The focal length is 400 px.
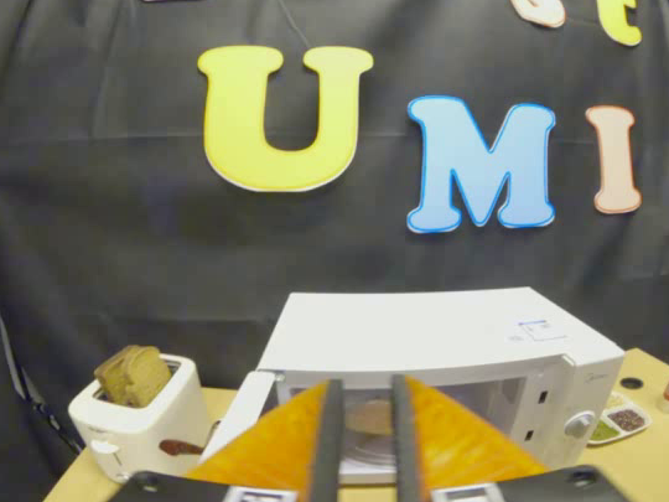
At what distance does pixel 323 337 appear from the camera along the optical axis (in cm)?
48.7

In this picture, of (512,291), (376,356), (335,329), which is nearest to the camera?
(376,356)

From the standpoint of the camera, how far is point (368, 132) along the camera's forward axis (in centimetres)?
75.6

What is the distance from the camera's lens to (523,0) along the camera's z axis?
733 millimetres

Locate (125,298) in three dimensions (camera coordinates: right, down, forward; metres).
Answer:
(-0.431, 0.121, 0.737)

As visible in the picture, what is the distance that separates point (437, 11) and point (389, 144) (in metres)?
0.39

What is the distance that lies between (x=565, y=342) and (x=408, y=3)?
0.82 m

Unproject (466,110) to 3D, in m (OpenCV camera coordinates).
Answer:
(0.280, -0.334, 0.759)

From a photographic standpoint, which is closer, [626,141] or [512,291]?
[512,291]

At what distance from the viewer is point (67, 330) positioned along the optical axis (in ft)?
2.40

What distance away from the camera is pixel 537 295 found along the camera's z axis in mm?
594

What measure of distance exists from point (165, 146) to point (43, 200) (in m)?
0.31

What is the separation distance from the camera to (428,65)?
0.74m

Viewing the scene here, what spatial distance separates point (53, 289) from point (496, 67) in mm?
1144

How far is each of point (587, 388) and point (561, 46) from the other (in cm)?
91.3

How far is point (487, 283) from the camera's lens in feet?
2.78

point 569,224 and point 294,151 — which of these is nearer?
point 294,151

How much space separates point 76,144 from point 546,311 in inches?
36.12

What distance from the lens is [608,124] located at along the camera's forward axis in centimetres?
79.6

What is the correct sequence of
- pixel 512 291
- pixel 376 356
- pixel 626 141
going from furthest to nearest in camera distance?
pixel 626 141 > pixel 512 291 > pixel 376 356

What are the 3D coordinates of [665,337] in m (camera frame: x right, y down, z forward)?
(0.945, 0.330, 0.831)

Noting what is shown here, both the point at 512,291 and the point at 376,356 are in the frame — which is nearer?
the point at 376,356

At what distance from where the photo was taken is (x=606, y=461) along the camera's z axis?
0.45 m
